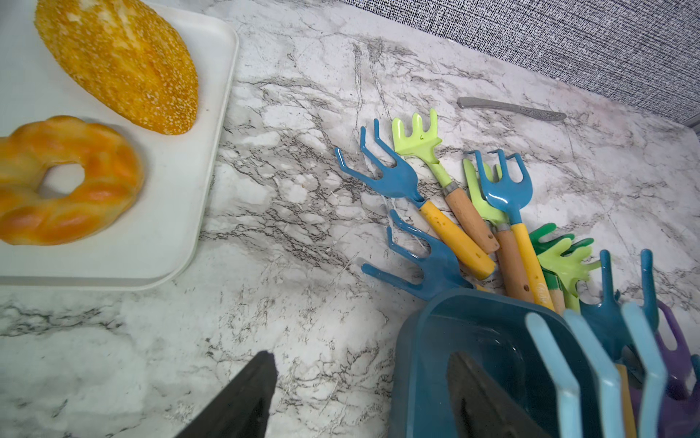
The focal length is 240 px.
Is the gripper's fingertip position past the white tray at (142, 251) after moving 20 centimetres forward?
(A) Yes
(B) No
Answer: A
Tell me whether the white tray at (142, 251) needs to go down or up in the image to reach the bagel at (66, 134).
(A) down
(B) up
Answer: B
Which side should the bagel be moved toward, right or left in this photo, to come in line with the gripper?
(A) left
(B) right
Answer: B
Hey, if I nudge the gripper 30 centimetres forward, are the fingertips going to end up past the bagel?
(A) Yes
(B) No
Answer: A
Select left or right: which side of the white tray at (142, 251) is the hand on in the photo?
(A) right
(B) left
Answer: A
